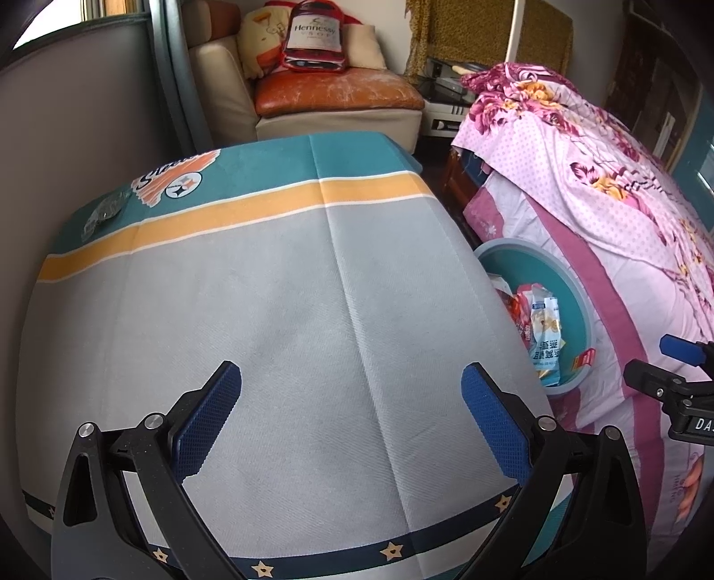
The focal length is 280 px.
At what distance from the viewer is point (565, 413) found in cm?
36.8

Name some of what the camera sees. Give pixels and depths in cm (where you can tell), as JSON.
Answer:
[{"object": "orange cushion", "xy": [335, 93], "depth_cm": 78.9}, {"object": "table", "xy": [290, 277], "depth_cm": 23.7}, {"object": "grey panel", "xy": [67, 111]}, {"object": "Hennessy bag", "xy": [312, 35]}]

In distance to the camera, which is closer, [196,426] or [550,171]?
[196,426]

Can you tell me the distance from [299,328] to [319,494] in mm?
126

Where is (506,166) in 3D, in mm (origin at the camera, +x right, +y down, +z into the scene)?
(339, -268, 478)

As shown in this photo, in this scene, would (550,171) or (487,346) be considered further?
(550,171)

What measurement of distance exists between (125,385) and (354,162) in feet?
1.214

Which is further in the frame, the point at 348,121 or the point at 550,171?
the point at 348,121

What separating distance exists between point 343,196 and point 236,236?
0.127 m

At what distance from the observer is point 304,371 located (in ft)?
0.633

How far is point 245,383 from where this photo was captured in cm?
18.5

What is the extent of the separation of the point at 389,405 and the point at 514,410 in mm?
118

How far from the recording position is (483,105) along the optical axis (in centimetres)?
51.6

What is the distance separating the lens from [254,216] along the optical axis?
28.1 centimetres

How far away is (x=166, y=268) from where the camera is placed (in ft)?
0.787

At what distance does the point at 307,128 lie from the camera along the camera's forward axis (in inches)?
33.75

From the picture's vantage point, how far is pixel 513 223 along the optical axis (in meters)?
0.517

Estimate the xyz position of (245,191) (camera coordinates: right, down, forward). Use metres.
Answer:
(-0.129, -0.122, 0.306)
